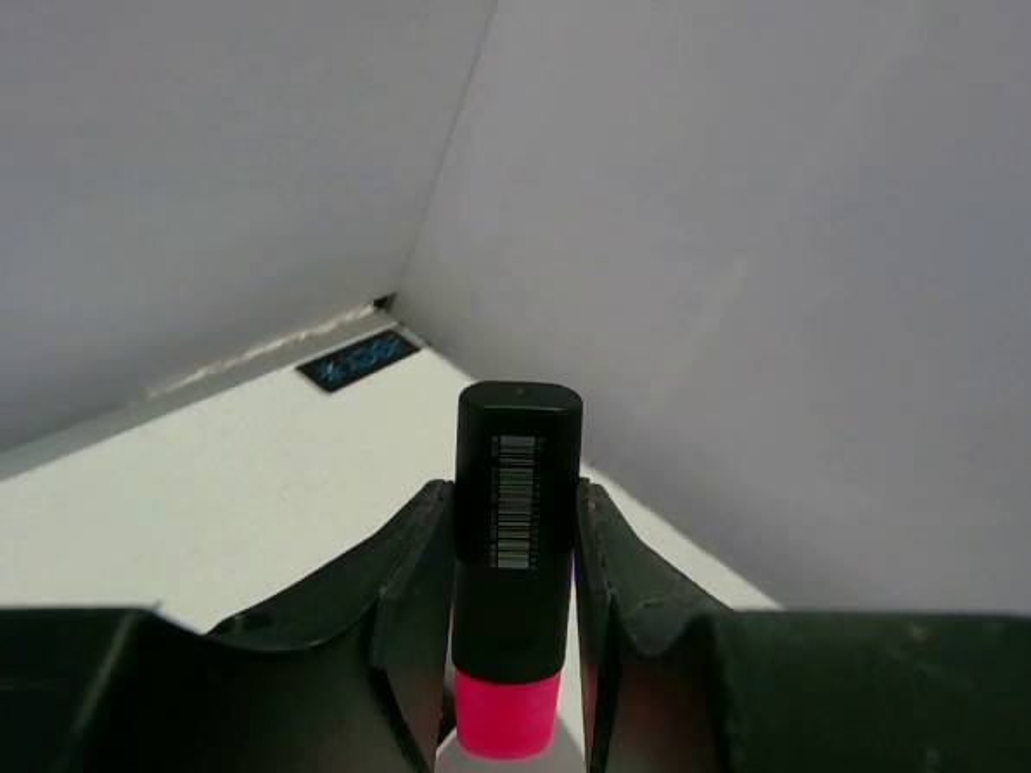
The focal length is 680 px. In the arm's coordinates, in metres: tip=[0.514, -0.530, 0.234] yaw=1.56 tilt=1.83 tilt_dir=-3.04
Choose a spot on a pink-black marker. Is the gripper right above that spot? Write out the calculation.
Pink-black marker: pixel (516, 441)
Where the gripper would land: (516, 498)
Offset right in the picture ~ -0.007 m
Offset up in the picture ~ -0.008 m, ignoring height (the point only appears above the landing spot because of the viewpoint)
Picture right, in the arm's axes = (cos(yaw), sin(yaw)) = (cos(1.56), sin(1.56)) = (0.011, 1.000)
Picture up, in the arm's axes = (-sin(yaw), cos(yaw)) = (-1.000, 0.011)
Move = offset right * picture right + offset up * picture up = -0.007 * (0.011, 1.000) + (-0.008) * (-1.000, 0.011) = (0.008, -0.007) m
New position = tip + move = (0.514, -0.530) + (0.008, -0.007) = (0.522, -0.537) m
Distance to move = sqrt(0.008**2 + (-0.007)**2) = 0.011 m
Lined up (within 0.02 m)? 0.011 < 0.02, so yes
